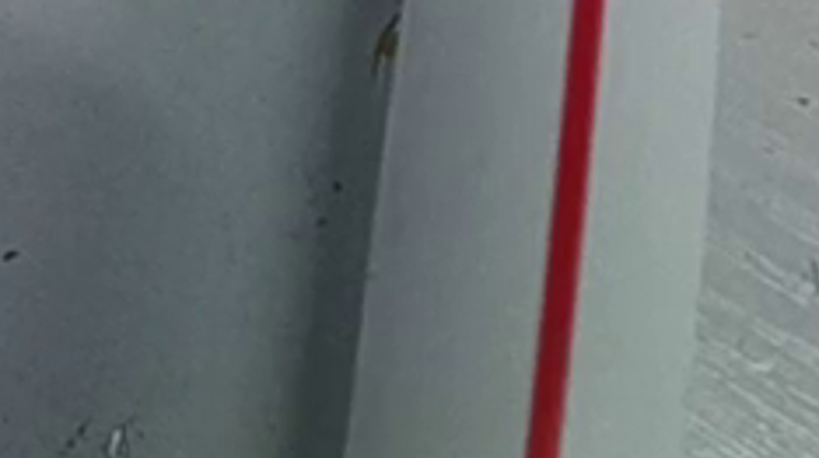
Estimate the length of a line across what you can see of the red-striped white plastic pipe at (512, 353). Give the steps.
Physical size ≈ 2.7 cm
Opposite edges: (362, 336), (685, 373)
Apparent size = √((685 − 362)² + (373 − 336)²) = 325 px
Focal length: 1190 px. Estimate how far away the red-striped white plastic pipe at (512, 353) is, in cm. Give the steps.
Distance = focal length × physical size / apparent size = 1190 × 2.7 / 325 = 9.9 cm
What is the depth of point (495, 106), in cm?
9.4
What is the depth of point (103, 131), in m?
0.100
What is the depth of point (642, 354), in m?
0.095
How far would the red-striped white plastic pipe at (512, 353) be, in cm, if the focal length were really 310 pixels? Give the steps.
Distance = focal length × physical size / apparent size = 310 × 2.7 / 325 = 2.6 cm
